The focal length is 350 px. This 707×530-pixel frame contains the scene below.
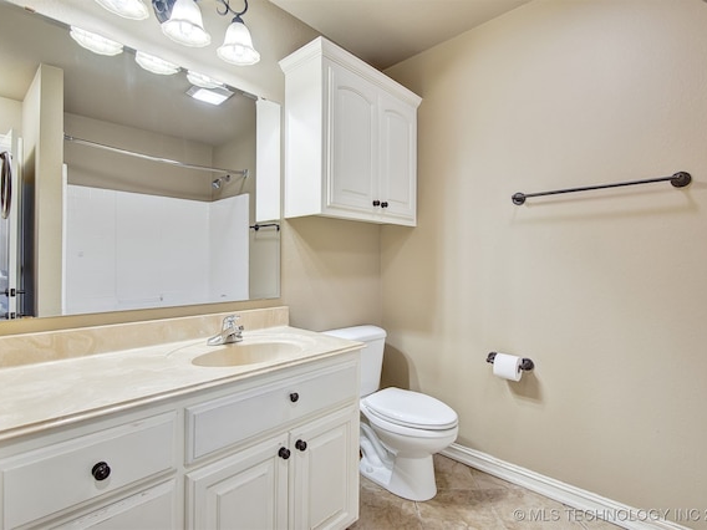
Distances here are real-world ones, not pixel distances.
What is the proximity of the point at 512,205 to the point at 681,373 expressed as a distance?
3.32ft

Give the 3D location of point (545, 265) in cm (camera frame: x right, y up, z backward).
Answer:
(98, 0, -182)

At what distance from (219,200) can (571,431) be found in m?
2.02

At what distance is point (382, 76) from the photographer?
6.46 feet

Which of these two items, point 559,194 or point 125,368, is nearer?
point 125,368

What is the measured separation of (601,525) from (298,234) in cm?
196

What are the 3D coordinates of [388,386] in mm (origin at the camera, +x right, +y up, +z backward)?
(245, -852, -2468)

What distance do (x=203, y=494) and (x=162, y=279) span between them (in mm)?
827

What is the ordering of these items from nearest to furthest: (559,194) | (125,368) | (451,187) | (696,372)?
(125,368) < (696,372) < (559,194) < (451,187)

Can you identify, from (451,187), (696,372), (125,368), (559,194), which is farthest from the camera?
(451,187)

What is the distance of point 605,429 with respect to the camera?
1.65 meters

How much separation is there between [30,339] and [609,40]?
8.53 feet

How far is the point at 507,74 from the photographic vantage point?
1937 mm

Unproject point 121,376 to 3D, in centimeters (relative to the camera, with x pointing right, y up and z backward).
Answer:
(-68, -33, -101)

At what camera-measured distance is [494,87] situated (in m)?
1.98

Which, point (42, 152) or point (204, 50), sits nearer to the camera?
point (42, 152)

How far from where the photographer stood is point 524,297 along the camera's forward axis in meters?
1.89

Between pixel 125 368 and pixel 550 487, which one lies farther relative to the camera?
pixel 550 487

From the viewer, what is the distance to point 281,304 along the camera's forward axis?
73.4 inches

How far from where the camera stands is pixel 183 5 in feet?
4.36

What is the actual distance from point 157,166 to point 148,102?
0.26m

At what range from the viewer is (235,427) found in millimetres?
1053

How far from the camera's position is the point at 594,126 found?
1684mm
